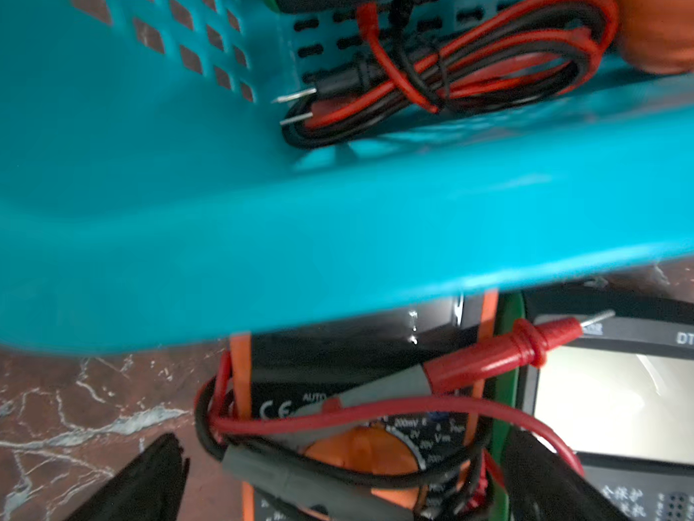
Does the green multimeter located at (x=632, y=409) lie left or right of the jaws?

right

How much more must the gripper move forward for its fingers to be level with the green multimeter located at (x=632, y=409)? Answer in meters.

0.020

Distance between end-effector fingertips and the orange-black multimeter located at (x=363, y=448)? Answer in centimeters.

0.9

